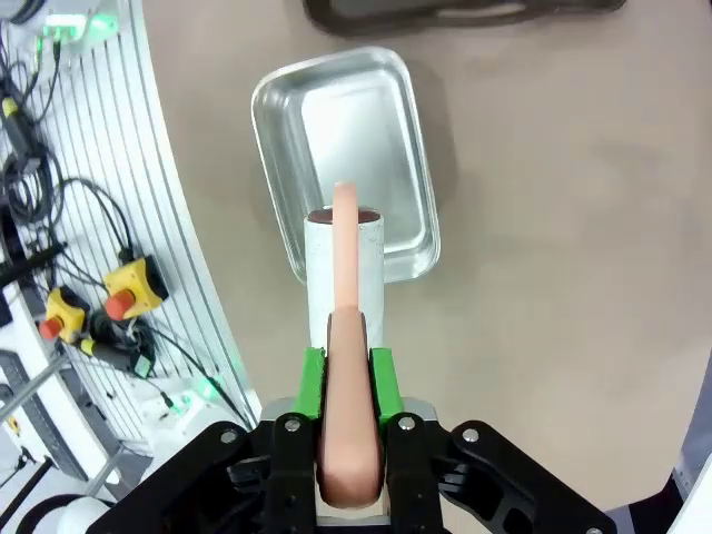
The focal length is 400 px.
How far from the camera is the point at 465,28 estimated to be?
11.63 inches

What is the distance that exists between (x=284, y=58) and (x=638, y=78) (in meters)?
0.334

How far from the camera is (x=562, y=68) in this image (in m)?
0.295

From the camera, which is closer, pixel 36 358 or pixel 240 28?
pixel 240 28

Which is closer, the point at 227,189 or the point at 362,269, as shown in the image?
the point at 362,269

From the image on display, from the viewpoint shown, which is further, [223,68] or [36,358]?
[36,358]

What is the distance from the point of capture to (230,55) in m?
0.329

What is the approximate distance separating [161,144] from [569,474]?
757 millimetres

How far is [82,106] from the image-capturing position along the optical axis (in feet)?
1.671

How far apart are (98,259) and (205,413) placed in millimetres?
334

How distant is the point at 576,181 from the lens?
0.332 meters

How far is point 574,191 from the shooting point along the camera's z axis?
13.23 inches

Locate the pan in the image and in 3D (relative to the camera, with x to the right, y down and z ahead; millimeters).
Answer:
(367, 124), at (9, -132, 340)

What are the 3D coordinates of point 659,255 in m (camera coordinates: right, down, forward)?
(0.318, -0.020, 0.343)

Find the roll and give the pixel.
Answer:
(320,268)

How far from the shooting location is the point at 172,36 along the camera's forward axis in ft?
1.070

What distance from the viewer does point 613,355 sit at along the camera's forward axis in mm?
393

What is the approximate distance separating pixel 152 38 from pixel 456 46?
302 mm

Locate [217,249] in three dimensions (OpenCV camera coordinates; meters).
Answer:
(-0.148, -0.025, 0.408)
